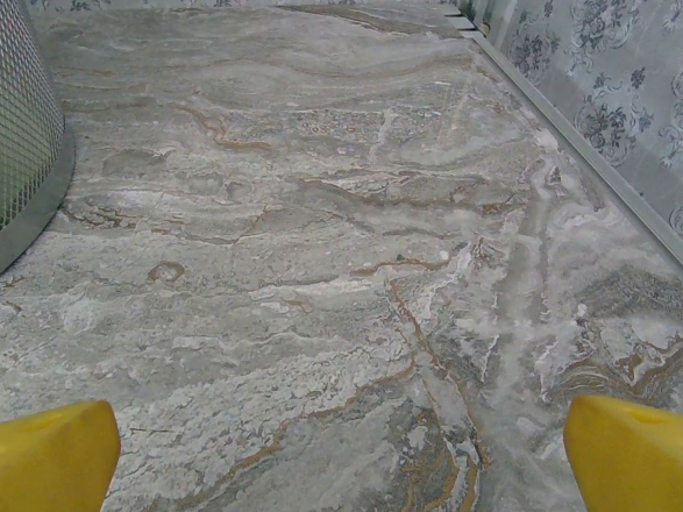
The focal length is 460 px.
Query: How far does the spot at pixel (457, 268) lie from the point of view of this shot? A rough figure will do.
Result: about 207 mm
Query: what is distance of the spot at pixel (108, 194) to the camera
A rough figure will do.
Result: about 217 mm
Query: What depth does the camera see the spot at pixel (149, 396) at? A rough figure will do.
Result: about 158 mm
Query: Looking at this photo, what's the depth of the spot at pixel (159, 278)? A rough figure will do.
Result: about 190 mm
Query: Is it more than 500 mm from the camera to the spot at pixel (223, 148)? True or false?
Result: false
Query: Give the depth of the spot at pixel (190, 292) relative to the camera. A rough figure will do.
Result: about 186 mm
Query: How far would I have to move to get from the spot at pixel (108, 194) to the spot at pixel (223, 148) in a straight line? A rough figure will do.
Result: about 64 mm
